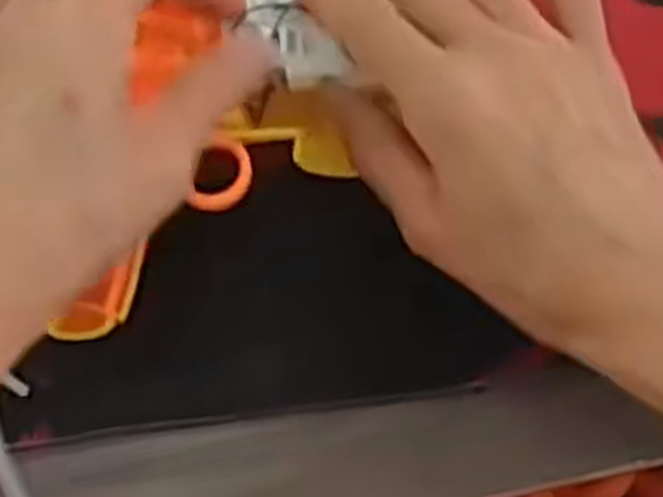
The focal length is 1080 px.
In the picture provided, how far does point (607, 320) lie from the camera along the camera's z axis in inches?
11.29

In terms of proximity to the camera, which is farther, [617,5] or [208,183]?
[617,5]

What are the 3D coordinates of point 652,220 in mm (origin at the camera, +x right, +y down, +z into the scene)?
(85, -7, 289)

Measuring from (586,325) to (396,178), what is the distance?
0.07 m

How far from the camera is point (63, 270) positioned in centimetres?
26.7

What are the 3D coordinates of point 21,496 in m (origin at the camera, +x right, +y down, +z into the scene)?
(-0.094, 0.075, 0.325)

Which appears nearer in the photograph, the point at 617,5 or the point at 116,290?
the point at 116,290

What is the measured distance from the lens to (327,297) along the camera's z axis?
14.18 inches

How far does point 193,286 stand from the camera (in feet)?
1.17

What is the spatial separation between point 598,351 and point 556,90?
0.07 m

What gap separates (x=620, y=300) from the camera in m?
0.28

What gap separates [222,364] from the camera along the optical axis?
1.169ft

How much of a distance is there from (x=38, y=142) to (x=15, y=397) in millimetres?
109

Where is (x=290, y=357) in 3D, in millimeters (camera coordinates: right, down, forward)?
(-14, 36, 359)

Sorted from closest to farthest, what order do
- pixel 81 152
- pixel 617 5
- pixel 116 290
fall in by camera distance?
pixel 81 152 → pixel 116 290 → pixel 617 5

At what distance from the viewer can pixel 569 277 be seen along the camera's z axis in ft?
0.94

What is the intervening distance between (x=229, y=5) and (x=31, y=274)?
0.11 m

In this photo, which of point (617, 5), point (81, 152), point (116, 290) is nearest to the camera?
point (81, 152)

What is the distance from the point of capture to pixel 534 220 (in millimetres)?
287

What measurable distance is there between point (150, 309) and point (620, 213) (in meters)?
0.15

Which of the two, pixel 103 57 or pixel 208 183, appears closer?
pixel 103 57

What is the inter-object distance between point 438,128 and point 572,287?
5.5 centimetres

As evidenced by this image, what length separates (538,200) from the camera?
0.29m
